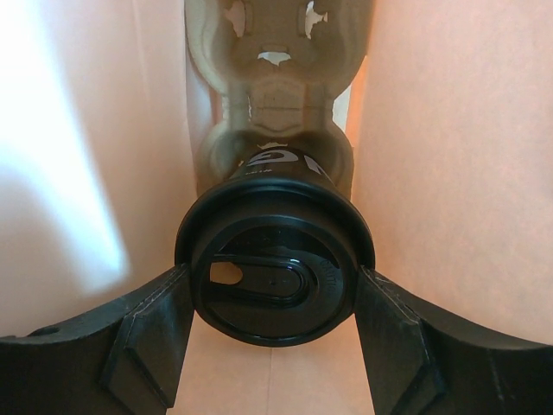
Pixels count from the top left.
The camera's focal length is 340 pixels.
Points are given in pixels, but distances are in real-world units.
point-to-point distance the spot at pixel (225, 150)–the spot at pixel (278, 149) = 4.6 cm
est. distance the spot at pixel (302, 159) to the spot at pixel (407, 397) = 12.9 cm
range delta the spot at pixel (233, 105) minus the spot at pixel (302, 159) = 3.9 cm
